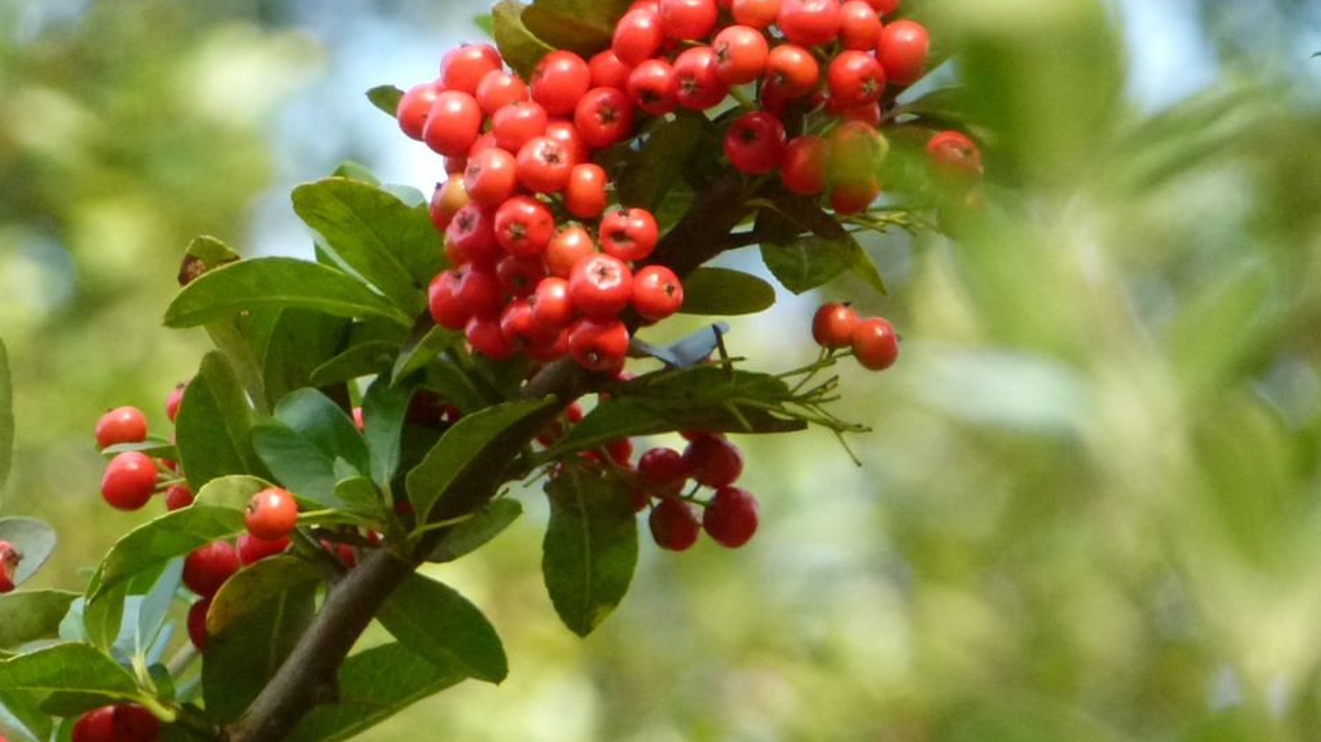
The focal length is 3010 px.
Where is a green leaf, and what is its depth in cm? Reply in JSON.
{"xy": [686, 406], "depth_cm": 36.6}
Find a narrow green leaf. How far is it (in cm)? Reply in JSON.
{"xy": [274, 293], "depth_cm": 37.1}
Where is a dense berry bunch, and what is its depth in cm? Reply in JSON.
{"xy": [668, 57], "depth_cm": 35.1}
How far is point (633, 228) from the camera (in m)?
0.349
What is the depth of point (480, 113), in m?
0.364
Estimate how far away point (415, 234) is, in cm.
37.2
